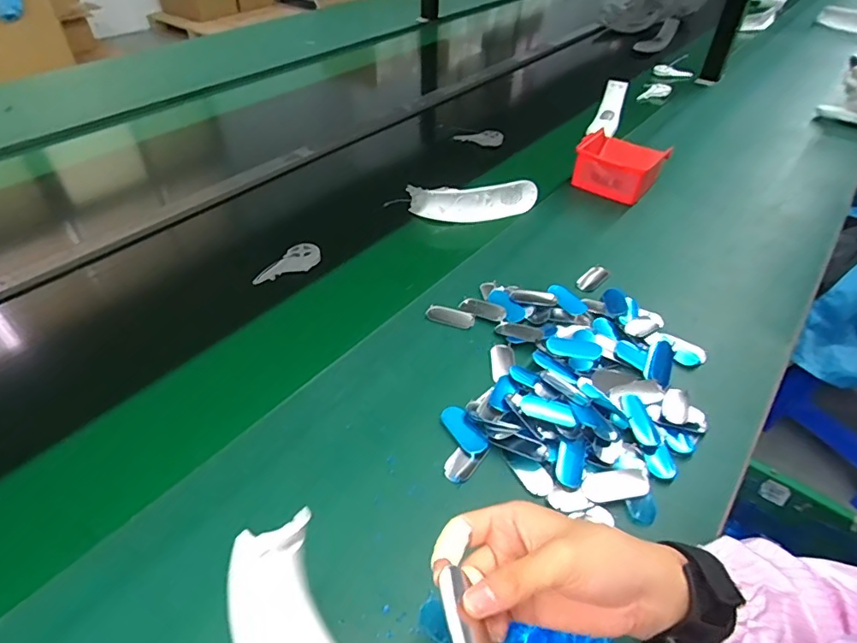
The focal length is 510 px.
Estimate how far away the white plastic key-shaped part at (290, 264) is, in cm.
70.5
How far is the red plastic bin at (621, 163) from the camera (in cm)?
87.1
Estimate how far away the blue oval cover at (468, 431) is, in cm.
50.2
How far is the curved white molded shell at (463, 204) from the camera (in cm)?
81.0
